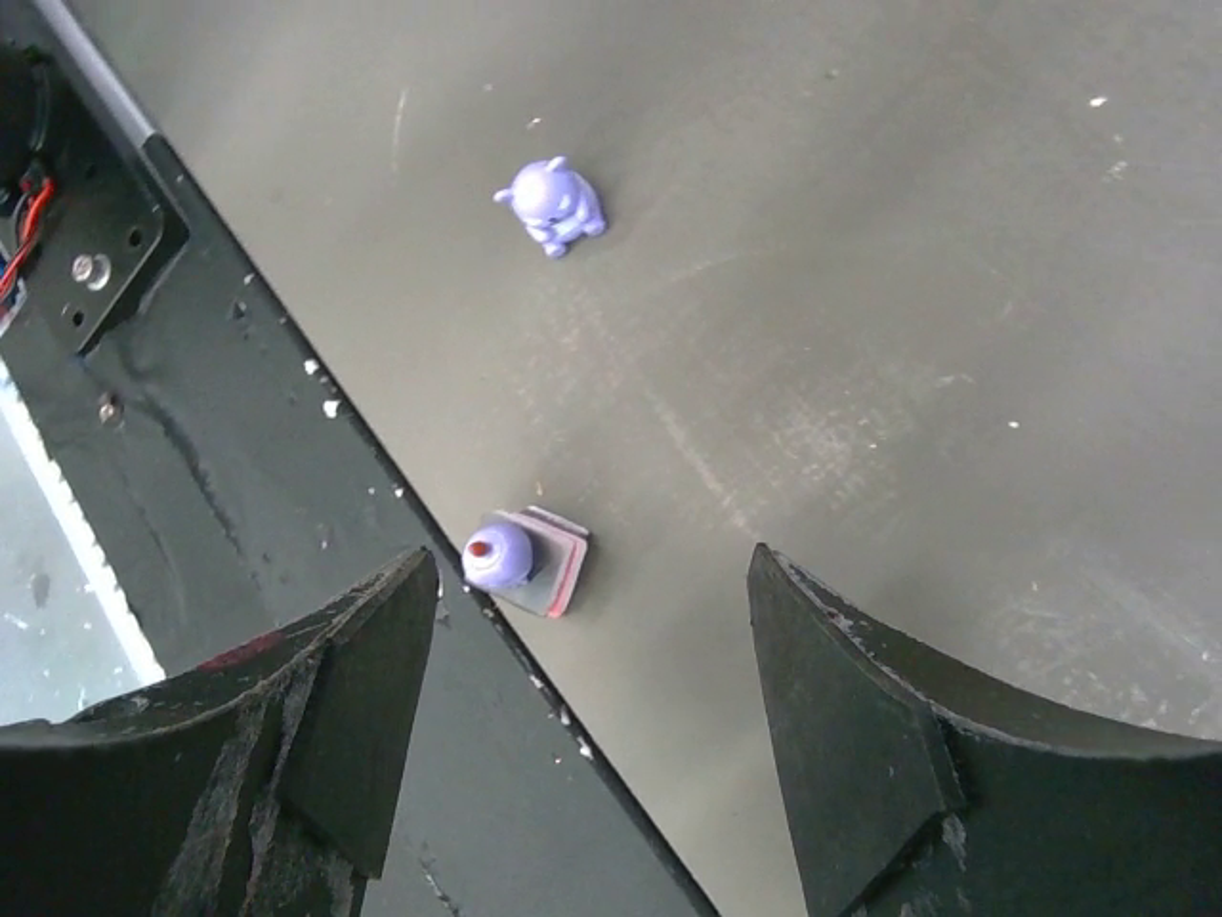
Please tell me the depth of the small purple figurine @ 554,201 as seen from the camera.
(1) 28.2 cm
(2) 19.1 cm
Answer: 2
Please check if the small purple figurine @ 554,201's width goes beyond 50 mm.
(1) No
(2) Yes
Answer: 1
